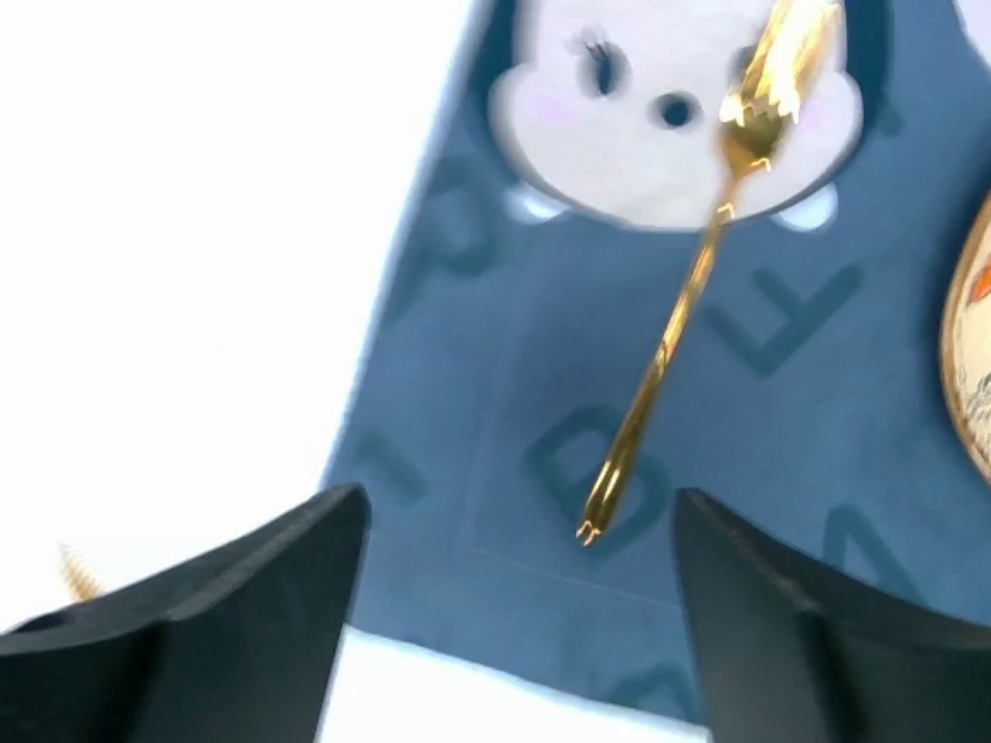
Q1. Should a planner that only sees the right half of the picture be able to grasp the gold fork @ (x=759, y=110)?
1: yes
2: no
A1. 1

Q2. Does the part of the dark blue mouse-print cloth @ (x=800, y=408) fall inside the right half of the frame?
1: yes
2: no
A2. 1

